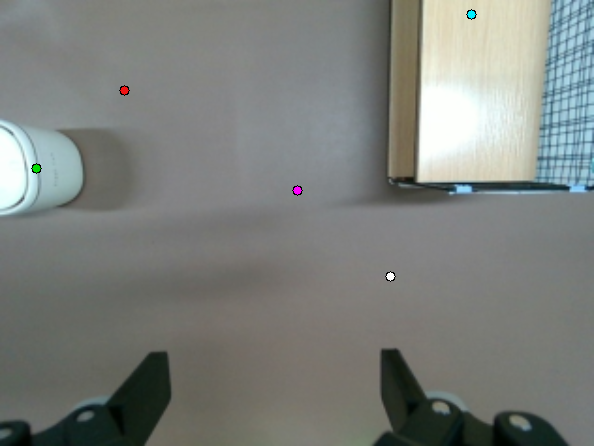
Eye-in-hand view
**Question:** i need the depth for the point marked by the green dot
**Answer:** 48 centimeters

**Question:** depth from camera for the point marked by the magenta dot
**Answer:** 61 centimeters

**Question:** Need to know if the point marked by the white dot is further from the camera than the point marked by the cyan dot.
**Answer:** Yes

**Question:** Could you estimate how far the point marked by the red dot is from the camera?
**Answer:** 58 centimeters

